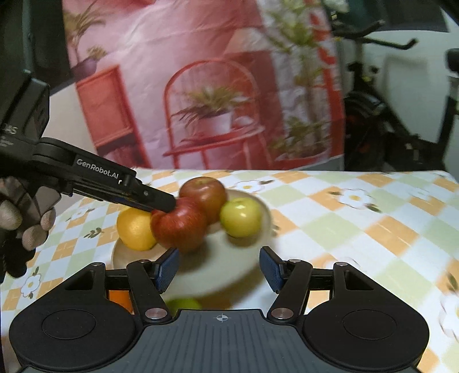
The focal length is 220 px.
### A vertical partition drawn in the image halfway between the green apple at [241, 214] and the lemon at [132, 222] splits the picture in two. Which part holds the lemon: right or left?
left

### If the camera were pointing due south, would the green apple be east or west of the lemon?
west

